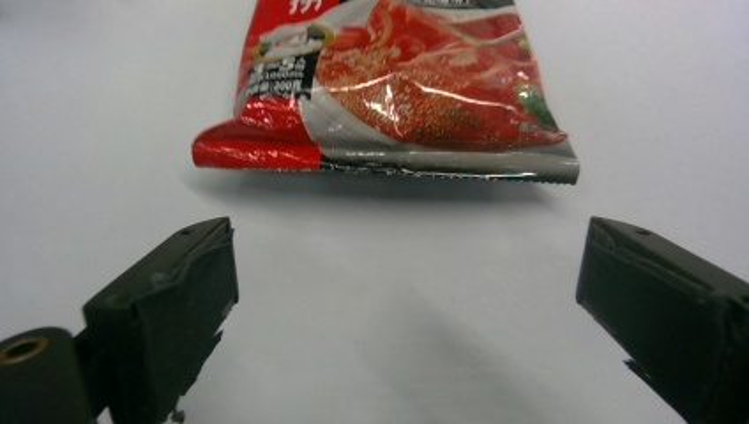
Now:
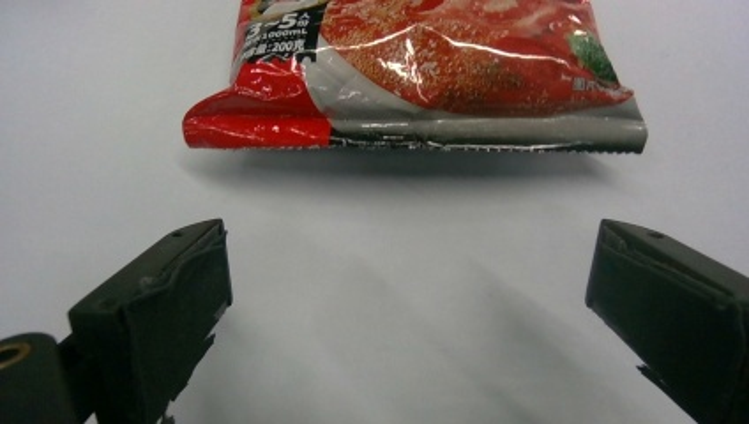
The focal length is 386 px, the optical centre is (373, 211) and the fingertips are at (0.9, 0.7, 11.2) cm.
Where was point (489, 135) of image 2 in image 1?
[453, 165]
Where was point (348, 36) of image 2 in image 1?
[338, 79]
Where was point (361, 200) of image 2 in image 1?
[343, 218]
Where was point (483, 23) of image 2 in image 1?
[448, 75]
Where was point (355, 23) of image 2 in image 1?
[344, 69]
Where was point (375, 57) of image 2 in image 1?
[360, 98]
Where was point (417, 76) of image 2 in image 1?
[395, 115]
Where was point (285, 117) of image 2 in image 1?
[281, 144]
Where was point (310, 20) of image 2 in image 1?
[305, 64]
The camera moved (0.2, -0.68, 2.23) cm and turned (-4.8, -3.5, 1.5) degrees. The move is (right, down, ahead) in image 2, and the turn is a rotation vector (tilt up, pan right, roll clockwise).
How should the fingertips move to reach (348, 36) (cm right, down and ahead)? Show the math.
Same point in image 1: (338, 79)
Lens distortion: small
With the camera's turn undone = (338, 79) rotated by (4.8, 3.5, -1.5) degrees = (357, 43)
Shift in x = 357 − 348 = 9 px, too small to triangulate
Estimated depth ≈ 13.0 cm
Right of the camera = (x − centre x) × depth / focal length = (348 − 373) × 13.0 / 386 = -0.8 cm
Down from the camera = (y − centre y) × depth / focal length = (36 − 211) × 13.0 / 386 = -5.9 cm
Offset = (right, down, depth) − fingertips = (-0.8, -5.9, 13.0) − (0.9, 0.7, 11.2) = (-1.7, -6.6, 1.8) cm
Between the fingers? no
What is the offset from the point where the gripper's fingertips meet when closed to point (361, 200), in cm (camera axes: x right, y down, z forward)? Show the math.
Same point in image 1: (343, 218)
Lens distortion: small
With the camera's turn undone = (343, 218) rotated by (4.8, 3.5, -1.5) degrees = (366, 186)
Shift in y = 186 − 200 = -14 px
Pixels from centre = 186 − 211 = -25 px
Depth = (focal length × move down − pixels from centre × move ahead) / shift = (386 × (-0.68) − (-25) × 2.23) / (-14) = (-262.48 − (-55.75)) / (-14) = -206.73 / (-14) = 14.8 cm
Right of the camera = (x − centre x) × depth / focal length = (361 − 373) × 14.8 / 386 = -0.5 cm
Down from the camera = (y − centre y) × depth / focal length = (200 − 211) × 14.8 / 386 = -0.4 cm
Offset = (right, down, depth) − fingertips = (-0.5, -0.4, 14.8) − (0.9, 0.7, 11.2) = (-1.4, -1.1, 3.6) cm
Between the fingers? no
